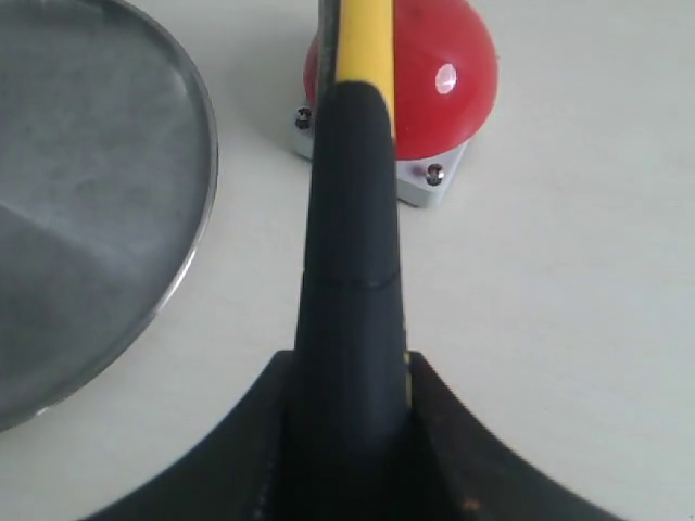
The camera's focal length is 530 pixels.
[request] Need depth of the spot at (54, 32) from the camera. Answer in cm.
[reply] Roughly 31.3 cm
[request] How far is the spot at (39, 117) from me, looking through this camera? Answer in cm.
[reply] Roughly 30.0 cm
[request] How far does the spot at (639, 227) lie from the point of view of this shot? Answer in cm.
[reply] Roughly 26.6 cm
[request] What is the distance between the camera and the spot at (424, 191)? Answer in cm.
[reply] Roughly 25.5 cm
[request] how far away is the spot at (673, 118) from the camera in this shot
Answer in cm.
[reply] Roughly 28.7 cm
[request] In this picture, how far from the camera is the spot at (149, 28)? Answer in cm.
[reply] Roughly 30.1 cm
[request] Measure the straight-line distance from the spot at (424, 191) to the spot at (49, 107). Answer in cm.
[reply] Roughly 21.4 cm
